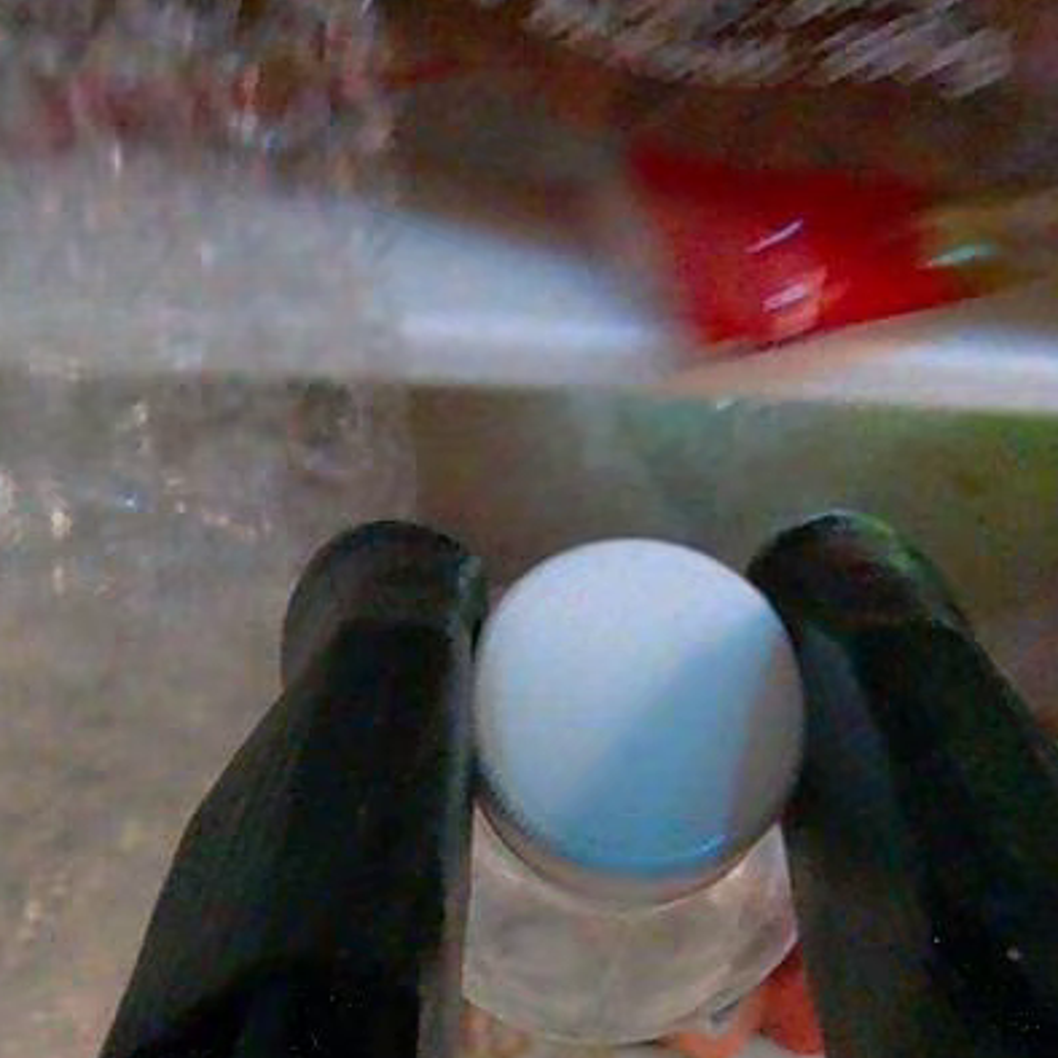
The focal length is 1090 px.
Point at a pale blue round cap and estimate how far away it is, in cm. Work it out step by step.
Pixel: (637, 707)
Edges: (639, 541), (639, 895)
Span in the image = 895 - 541 = 354 px
True span ≈ 2.7 cm
Distance = focal length × true span / span in the image = 1090 × 2.7 / 354 = 8.3 cm
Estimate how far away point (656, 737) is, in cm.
8.0
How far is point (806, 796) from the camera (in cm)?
8.3
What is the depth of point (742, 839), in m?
0.077
